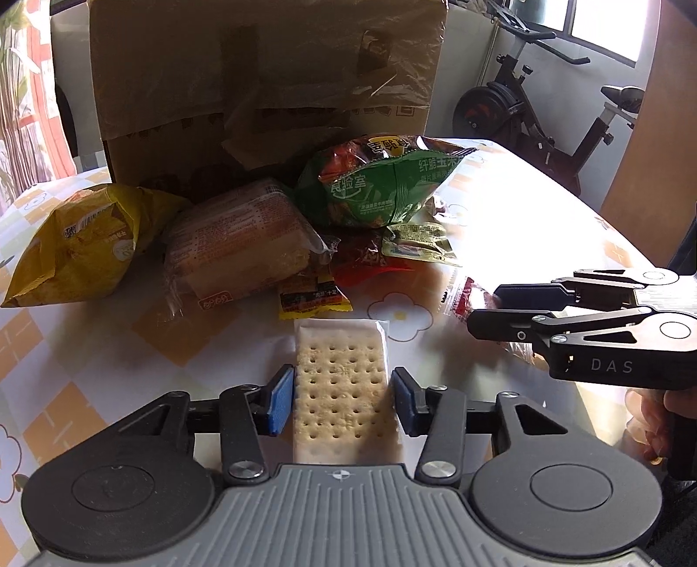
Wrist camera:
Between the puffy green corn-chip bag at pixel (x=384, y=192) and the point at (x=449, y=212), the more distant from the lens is the point at (x=449, y=212).
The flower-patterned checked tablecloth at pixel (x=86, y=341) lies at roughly 6.4 inches from the camera.
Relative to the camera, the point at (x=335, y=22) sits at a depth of 7.6 inches.
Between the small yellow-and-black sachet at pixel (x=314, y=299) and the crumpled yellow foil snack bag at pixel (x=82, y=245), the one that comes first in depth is the crumpled yellow foil snack bag.
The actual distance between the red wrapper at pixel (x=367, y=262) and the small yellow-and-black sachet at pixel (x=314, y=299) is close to 1.9 inches.
